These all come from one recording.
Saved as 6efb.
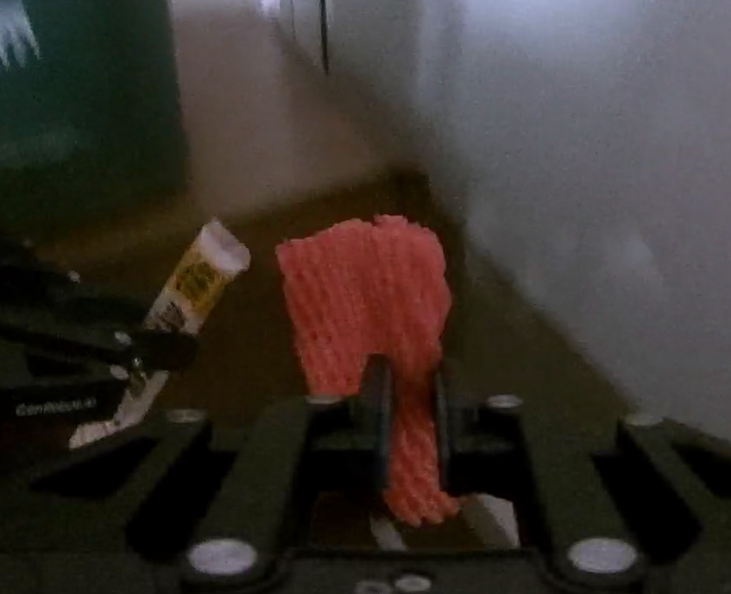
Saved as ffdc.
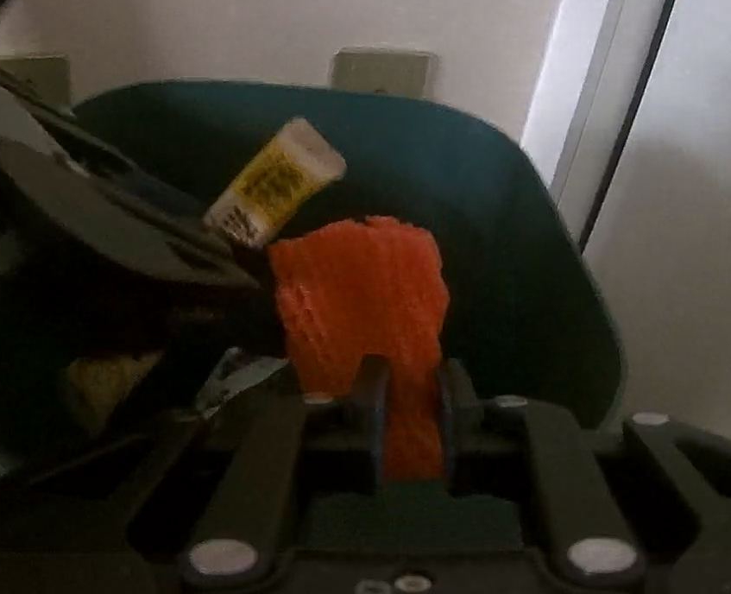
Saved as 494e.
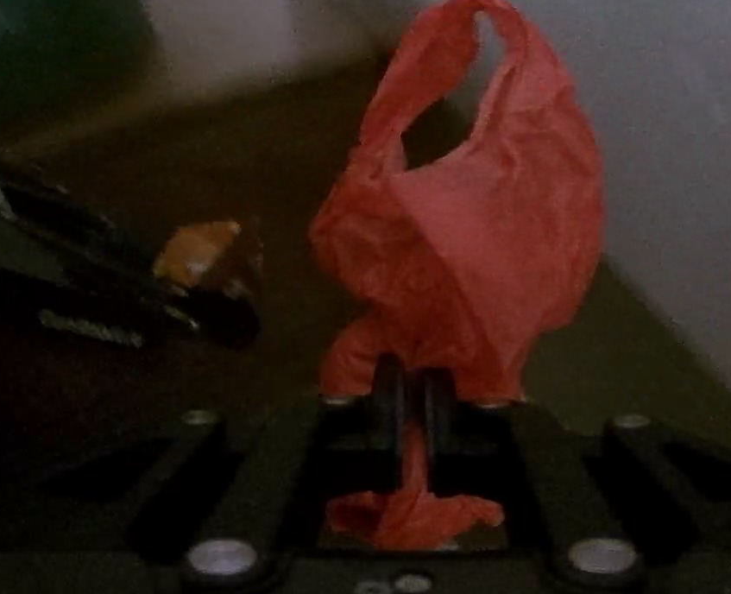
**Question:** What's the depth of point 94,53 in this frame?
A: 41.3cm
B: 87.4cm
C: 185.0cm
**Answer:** A

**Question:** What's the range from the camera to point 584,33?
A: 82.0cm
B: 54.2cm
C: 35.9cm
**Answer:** C

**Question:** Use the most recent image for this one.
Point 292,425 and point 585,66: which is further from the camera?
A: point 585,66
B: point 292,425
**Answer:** A

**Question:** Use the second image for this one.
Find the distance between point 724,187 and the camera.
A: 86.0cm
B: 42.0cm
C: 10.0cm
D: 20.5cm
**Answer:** B

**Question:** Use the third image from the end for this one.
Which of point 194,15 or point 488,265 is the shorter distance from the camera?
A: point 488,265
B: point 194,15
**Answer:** A

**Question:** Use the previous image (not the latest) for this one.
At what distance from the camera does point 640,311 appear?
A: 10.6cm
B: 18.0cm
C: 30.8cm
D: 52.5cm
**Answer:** D

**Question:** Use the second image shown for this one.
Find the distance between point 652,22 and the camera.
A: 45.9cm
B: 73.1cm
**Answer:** A

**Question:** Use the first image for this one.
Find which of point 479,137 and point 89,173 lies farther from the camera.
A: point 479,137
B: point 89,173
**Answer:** A

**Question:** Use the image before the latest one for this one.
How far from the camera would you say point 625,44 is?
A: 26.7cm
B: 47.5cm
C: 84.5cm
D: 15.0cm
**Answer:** B

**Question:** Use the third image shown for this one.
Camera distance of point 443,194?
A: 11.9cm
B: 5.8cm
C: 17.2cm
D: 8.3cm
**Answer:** A

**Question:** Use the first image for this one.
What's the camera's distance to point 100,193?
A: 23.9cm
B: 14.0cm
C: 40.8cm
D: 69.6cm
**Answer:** C

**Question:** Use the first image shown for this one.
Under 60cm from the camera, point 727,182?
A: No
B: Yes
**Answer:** B

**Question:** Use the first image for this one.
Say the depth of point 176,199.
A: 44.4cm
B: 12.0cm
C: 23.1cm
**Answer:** A

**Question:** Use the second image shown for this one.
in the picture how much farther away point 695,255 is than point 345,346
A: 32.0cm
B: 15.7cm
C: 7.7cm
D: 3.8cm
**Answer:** A

